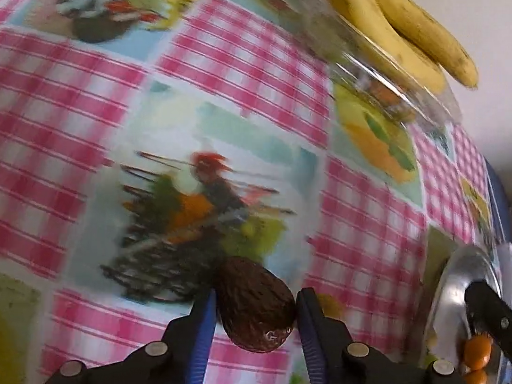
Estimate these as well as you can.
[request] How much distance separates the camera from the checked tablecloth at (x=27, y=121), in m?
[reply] Around 0.110 m
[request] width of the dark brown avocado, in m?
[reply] Around 0.043 m
